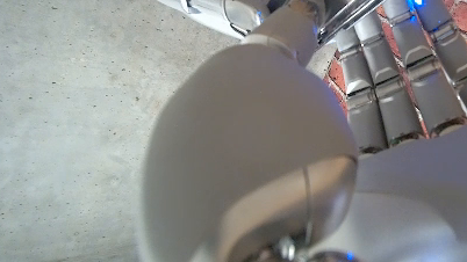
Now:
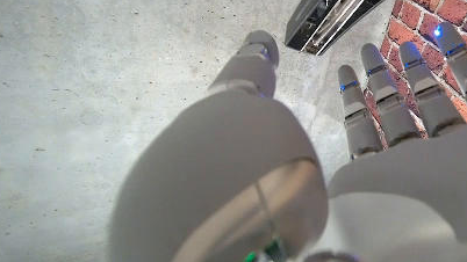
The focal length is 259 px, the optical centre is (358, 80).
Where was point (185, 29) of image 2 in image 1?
[111, 34]
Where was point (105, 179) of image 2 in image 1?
out of view
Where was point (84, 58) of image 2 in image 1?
out of view
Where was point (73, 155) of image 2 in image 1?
out of view
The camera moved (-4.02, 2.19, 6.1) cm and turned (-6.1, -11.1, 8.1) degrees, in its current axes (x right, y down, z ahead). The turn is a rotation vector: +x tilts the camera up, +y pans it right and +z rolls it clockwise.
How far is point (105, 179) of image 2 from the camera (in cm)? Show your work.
Match in image 1: out of view, so can't triangulate
Depth ≈ 82.0 cm
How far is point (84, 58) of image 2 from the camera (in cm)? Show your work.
Match in image 1: out of view, so can't triangulate
Depth ≈ 63.7 cm
